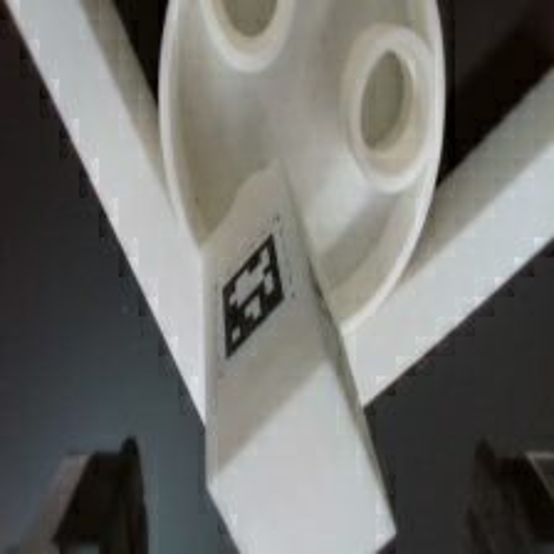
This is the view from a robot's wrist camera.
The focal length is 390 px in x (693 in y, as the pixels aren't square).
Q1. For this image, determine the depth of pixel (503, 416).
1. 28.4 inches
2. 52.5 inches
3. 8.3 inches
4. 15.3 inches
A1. 3

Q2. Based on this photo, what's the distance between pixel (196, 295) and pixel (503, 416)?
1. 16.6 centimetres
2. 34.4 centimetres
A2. 1

